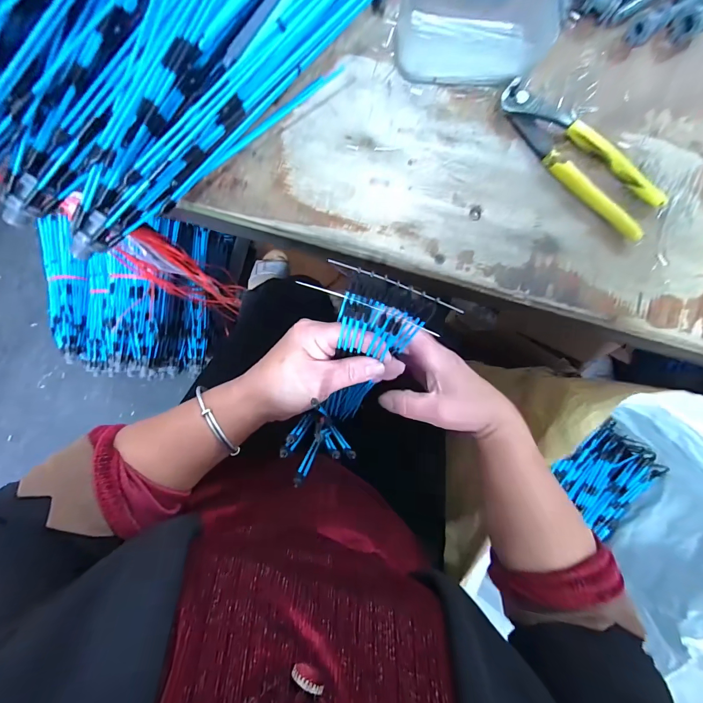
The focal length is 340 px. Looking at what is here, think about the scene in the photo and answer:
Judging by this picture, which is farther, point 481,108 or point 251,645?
point 481,108

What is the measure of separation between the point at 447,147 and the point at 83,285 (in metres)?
0.769

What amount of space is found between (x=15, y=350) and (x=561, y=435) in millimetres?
1386

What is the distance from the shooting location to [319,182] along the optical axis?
0.273 m

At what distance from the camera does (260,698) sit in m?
0.136

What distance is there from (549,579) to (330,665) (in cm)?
19.9

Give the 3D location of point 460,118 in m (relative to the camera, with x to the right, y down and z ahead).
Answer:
(0.092, -0.197, 0.288)

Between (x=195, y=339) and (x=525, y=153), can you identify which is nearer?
(x=525, y=153)

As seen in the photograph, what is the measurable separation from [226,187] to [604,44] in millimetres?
362

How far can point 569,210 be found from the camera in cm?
29.3

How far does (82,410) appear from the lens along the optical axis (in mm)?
1032

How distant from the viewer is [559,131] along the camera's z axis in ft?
0.952

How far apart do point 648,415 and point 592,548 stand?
307 mm

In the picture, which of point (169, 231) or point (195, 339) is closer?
point (169, 231)

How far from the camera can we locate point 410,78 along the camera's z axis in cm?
28.4

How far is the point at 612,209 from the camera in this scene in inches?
11.31

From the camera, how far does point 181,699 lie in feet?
0.425

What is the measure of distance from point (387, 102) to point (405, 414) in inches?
10.28

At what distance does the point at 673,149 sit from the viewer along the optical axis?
0.309 meters

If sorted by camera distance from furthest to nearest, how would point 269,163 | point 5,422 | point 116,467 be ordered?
point 5,422, point 269,163, point 116,467

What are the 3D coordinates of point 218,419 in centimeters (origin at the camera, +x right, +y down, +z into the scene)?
(-9.8, 5.0, 25.1)

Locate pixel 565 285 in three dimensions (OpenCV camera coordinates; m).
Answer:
(0.181, -0.056, 0.287)

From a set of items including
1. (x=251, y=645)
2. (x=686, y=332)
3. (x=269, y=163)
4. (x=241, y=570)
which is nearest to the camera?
(x=251, y=645)
